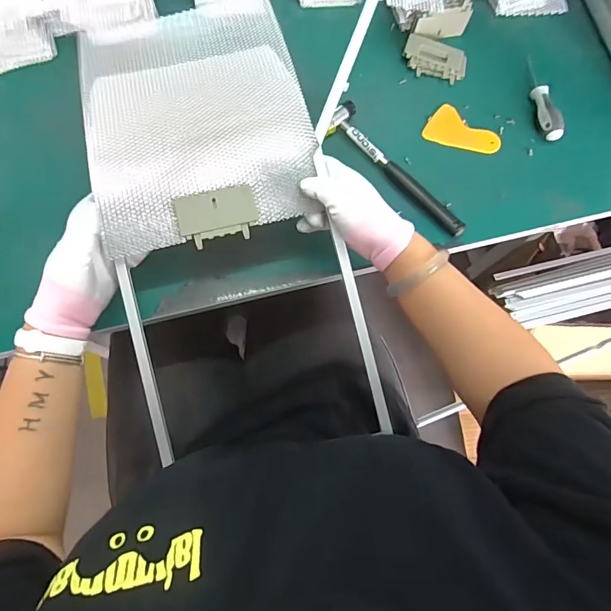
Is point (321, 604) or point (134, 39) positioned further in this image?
point (134, 39)

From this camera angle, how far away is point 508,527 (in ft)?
0.874

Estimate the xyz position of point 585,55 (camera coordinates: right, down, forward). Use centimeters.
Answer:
(40.9, -37.0, 62.8)

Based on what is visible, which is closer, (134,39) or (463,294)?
(463,294)

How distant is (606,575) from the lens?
0.228 meters

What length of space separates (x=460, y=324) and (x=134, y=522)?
0.338 metres

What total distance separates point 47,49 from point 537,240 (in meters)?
1.110

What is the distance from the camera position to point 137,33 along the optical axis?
57.7 centimetres

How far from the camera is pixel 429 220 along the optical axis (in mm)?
558

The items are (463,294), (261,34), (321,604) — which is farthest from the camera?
(261,34)

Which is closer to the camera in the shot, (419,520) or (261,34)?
(419,520)

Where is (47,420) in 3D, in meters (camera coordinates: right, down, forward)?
(-0.243, 0.107, 0.382)

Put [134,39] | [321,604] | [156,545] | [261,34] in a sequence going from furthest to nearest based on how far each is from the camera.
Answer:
[134,39] > [261,34] > [156,545] > [321,604]

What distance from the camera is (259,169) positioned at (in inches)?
17.87

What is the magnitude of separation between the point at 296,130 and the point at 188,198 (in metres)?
0.144

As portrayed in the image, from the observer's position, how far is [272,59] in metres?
0.484

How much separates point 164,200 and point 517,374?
15.51 inches

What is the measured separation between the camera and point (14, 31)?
532 millimetres

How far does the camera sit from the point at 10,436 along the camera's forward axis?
363mm

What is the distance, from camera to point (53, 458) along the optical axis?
0.385 m

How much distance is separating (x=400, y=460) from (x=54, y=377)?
324 millimetres

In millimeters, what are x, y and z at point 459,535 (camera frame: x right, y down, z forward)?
(91, 136, 267)

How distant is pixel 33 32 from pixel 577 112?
0.778m
